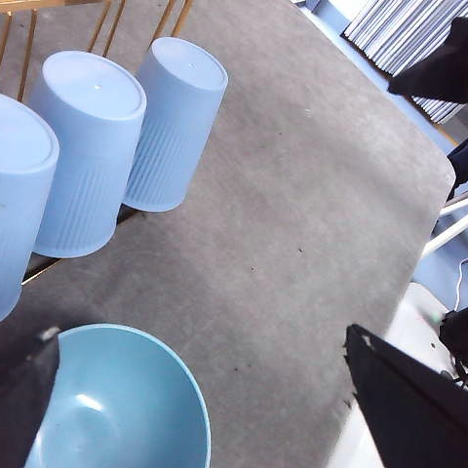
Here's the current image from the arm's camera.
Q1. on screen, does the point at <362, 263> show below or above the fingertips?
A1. Above

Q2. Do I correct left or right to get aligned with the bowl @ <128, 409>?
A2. Left

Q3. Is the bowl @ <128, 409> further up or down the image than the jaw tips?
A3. Down

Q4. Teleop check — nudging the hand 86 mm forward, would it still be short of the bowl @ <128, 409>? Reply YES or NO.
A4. YES

